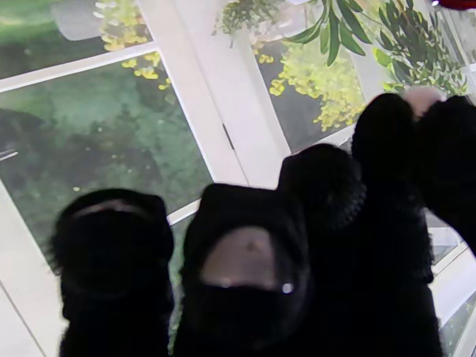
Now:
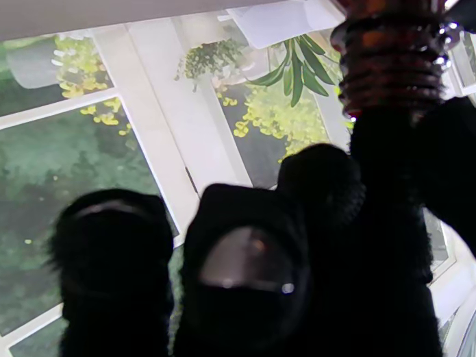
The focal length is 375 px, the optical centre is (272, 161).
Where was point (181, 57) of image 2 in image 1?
[218, 12]
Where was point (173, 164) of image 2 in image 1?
[211, 121]
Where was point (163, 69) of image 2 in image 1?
[200, 24]
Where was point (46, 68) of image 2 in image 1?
[88, 20]
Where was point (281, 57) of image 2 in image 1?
[318, 13]
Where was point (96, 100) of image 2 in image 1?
[137, 53]
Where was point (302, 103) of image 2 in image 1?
[338, 62]
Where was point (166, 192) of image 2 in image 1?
[204, 147]
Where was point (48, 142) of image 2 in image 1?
[92, 93]
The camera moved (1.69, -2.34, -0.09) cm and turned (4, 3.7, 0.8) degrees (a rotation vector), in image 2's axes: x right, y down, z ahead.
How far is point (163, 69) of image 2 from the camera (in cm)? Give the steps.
Match in image 1: (200, 24)
Lens distortion: small
With the camera's turn undone = (200, 24) rotated by (-4, -3.7, -0.8) degrees = (175, 52)
Parallax in y = 52 - 69 = -17 px
Pixels from centre = 52 - 161 = -109 px
Depth = (focal length * move down - pixels from centre * move ahead) / parallax = (375 * (-2.34) - (-109) * (-0.09)) / (-17) = (-877.5 - 9.81) / (-17) = -887.31 / (-17) = 52.2 cm
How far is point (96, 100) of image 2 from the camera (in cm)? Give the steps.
Match in image 1: (137, 53)
Lens distortion: small
With the camera's turn undone = (137, 53) rotated by (-4, -3.7, -0.8) degrees = (110, 81)
Parallax in y = 81 - 100 = -19 px
Pixels from centre = 81 - 161 = -80 px
Depth = (focal length * move down - pixels from centre * move ahead) / parallax = (375 * (-2.34) - (-80) * (-0.09)) / (-19) = (-877.5 - 7.2) / (-19) = -884.7 / (-19) = 46.6 cm
